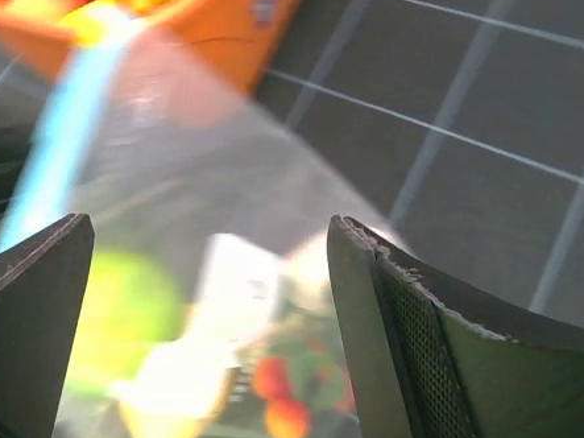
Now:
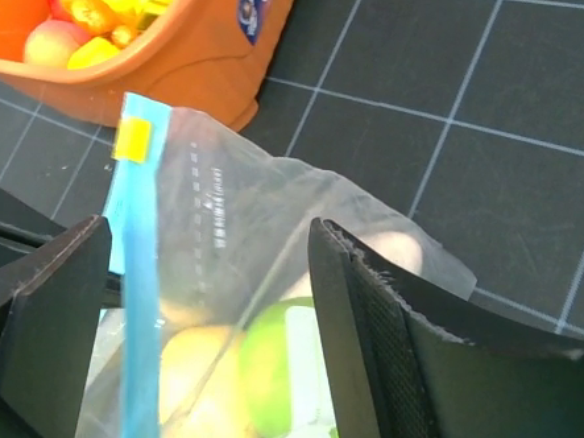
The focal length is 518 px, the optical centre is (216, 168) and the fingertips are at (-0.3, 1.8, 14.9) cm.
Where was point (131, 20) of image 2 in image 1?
out of view
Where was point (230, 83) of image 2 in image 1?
[231, 66]
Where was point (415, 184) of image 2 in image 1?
[400, 183]
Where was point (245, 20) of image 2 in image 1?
[254, 6]
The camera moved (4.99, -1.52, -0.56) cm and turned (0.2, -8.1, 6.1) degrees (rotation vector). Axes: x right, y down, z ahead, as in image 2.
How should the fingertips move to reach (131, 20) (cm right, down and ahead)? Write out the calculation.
Same point in image 1: out of view, so can't triangulate
Depth ≈ 37.9 cm
Right of the camera = (x − centre x) × depth ÷ focal length = (131 − 216) × 37.9 ÷ 518 = -6.2 cm
Down from the camera = (y − centre y) × depth ÷ focal length = (20 − 168) × 37.9 ÷ 518 = -10.8 cm
From the fingertips = (right, down, depth) − fingertips = (-6.2, -10.8, 37.9) − (-0.3, 1.8, 14.9) = (-5.9, -12.6, 23.0) cm
Is that point where the fingertips would close? no
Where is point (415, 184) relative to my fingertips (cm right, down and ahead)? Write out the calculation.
Same point in image 1: (400, 183)
Lens distortion: small
Without the rotation = (400, 183) rotated by (-0.2, 8.1, -6.1) degrees = (488, 161)
Disparity in x = 488 − 415 = 73 px
Pixels from centre = 488 − 216 = 272 px
Depth = (focal length × move right − pixels from centre × move ahead) ÷ disparity = (518 × 4.99 − 272 × (-0.56)) ÷ 73 = (2584.82 − (-152.32)) ÷ 73 = 2737.14 ÷ 73 = 37.5 cm
Right of the camera = (x − centre x) × depth ÷ focal length = (415 − 216) × 37.5 ÷ 518 = 14.4 cm
Down from the camera = (y − centre y) × depth ÷ focal length = (184 − 168) × 37.5 ÷ 518 = 1.2 cm
From the fingertips = (right, down, depth) − fingertips = (14.4, 1.2, 37.5) − (-0.3, 1.8, 14.9) = (14.7, -0.6, 22.6) cm
Is that point where the fingertips would close? no
